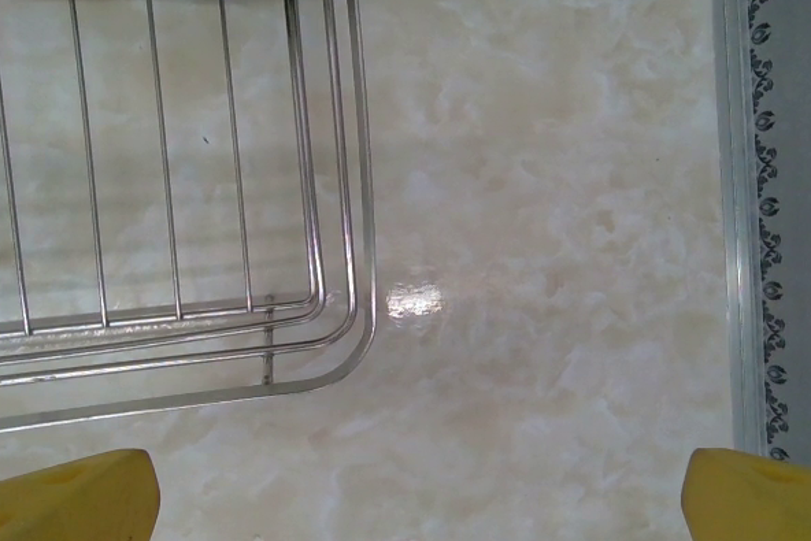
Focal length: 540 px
if the hand moves 400 millimetres straight ahead, does it still fall short of the dish rack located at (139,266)
Yes or no?
Answer: no
Is the dish rack on the left or right of the gripper as seen in the photo?
Answer: left
